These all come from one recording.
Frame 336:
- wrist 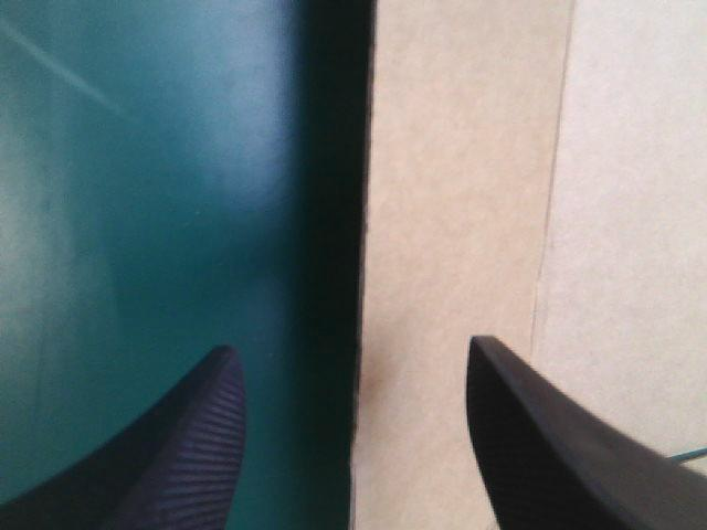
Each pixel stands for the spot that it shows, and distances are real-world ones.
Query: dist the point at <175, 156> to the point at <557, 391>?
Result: Approximately 12.1 cm.
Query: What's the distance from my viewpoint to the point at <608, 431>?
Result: Approximately 8.0 cm.
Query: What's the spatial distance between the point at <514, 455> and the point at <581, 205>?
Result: Approximately 13.6 cm.
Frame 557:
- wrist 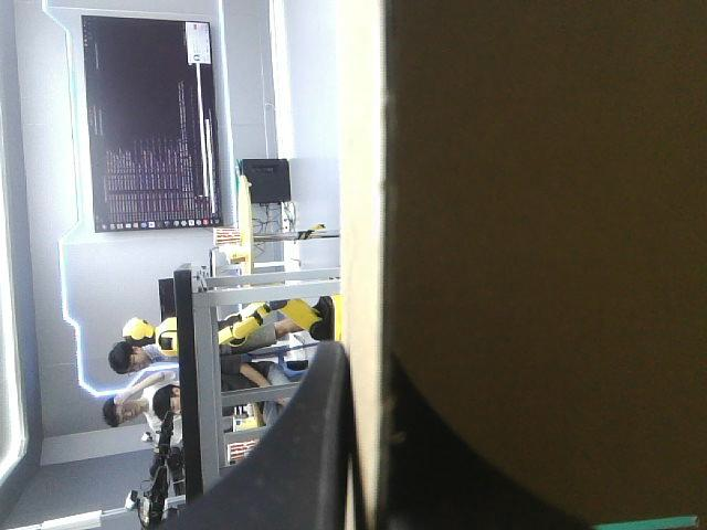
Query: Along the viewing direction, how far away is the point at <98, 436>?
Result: Approximately 448.7 cm.
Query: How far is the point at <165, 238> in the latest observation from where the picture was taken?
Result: Approximately 455.2 cm.
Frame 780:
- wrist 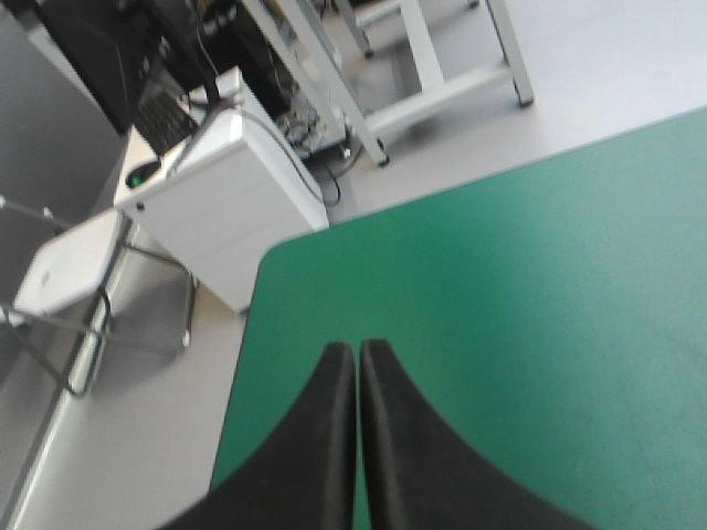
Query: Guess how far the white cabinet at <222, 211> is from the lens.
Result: Approximately 149.2 cm.
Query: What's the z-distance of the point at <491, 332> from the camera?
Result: Approximately 45.1 cm.
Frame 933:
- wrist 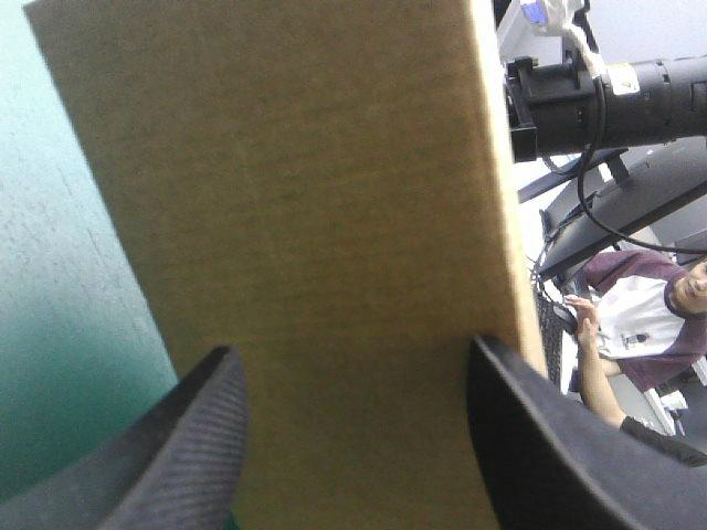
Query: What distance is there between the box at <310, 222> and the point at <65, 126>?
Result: Approximately 40.3 cm.
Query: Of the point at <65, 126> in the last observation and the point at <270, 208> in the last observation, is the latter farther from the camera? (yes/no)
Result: No.
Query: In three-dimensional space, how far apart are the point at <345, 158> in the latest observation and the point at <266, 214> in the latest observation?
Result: Approximately 2.4 cm.
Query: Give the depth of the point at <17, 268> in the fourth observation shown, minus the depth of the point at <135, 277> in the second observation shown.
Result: -417.4 cm.
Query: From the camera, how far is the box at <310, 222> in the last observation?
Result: Approximately 12.2 cm.
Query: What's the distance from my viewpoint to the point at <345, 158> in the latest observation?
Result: Approximately 11.4 cm.
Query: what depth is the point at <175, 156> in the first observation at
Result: Approximately 16.1 cm.
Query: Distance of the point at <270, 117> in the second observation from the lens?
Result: Approximately 458.5 cm.
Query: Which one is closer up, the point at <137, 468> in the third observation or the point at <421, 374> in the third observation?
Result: The point at <421, 374> in the third observation.
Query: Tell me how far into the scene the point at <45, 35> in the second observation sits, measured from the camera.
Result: Approximately 430.8 cm.
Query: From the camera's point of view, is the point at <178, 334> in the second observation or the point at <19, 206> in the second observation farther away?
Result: The point at <19, 206> in the second observation.
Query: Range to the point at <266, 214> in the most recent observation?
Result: Approximately 12.5 cm.
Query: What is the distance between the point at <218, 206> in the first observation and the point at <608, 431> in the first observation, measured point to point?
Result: Approximately 12.3 cm.
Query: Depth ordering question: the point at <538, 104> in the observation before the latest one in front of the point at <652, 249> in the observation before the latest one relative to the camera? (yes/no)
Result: No.
